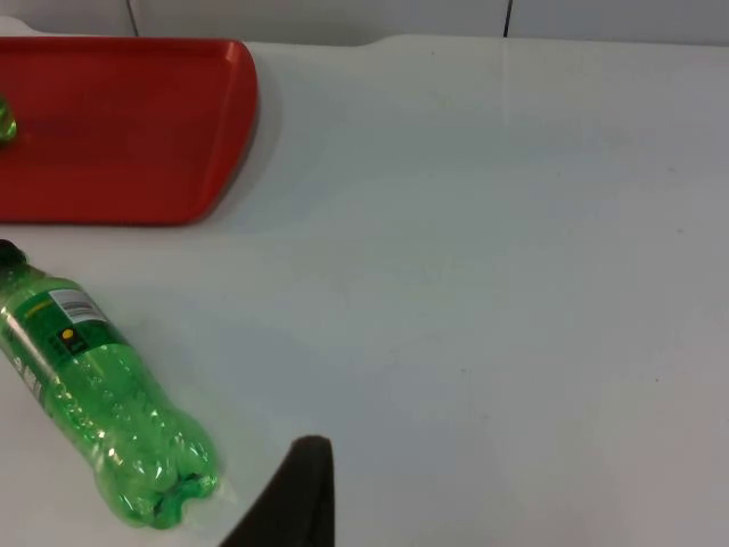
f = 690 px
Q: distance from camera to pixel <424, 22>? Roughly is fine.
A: 717 mm
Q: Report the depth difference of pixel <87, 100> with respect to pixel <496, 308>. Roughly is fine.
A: 158 mm
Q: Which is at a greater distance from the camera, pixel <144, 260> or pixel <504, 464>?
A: pixel <144, 260>
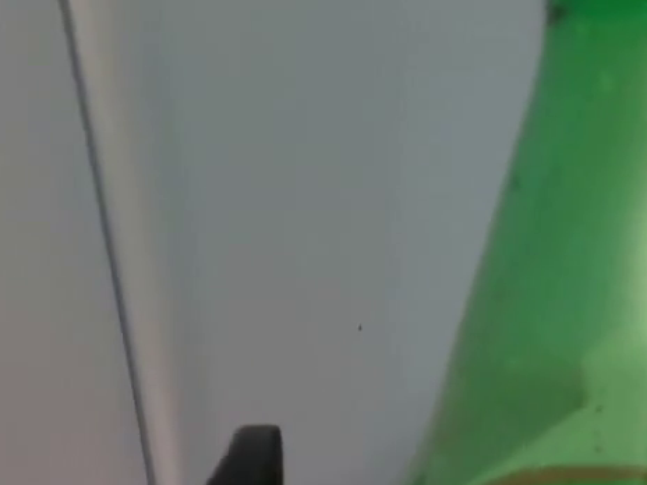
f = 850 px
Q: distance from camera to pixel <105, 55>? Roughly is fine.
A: 245 mm
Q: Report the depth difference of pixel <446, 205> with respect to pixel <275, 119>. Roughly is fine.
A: 85 mm
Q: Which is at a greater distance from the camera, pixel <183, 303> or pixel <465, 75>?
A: pixel <465, 75>
